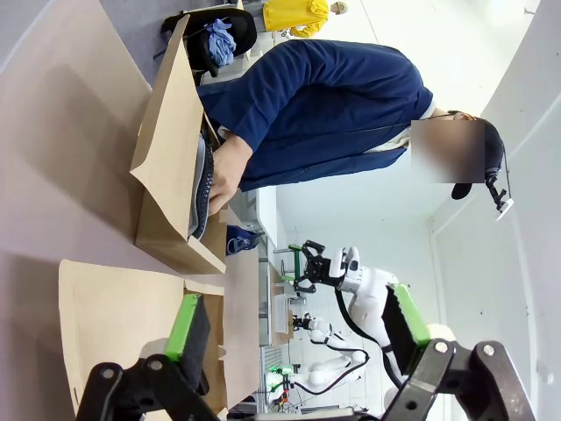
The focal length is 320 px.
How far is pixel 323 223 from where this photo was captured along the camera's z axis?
4142mm

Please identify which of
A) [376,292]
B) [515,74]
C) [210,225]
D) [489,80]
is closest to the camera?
[210,225]

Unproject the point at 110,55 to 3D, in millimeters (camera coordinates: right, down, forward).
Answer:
(-240, -226, 366)

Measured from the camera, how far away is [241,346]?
942 mm

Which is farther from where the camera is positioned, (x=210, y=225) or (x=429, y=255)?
(x=429, y=255)

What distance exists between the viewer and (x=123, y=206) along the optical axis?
0.405m

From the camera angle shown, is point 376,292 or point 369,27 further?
point 369,27

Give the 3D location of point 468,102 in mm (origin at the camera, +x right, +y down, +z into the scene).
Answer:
(1931, -1159, 2725)

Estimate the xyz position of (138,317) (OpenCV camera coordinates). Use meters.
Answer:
(-0.144, 0.104, 0.291)

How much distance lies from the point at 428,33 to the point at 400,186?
5.690 feet

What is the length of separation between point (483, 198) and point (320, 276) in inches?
112.28

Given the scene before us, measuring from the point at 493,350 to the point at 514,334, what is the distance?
305.7 centimetres

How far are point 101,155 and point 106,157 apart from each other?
1.2 cm

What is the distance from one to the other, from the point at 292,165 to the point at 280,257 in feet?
5.972

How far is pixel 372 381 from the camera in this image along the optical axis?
3140 millimetres

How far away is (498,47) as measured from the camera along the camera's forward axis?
217.8cm

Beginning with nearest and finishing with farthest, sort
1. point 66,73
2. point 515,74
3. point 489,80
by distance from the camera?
1. point 66,73
2. point 515,74
3. point 489,80

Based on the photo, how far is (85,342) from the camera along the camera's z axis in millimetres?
219

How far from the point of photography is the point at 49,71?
0.828 ft

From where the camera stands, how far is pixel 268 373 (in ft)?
6.723

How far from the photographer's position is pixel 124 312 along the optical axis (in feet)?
0.894

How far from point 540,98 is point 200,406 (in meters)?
2.902

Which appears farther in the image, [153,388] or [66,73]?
[66,73]
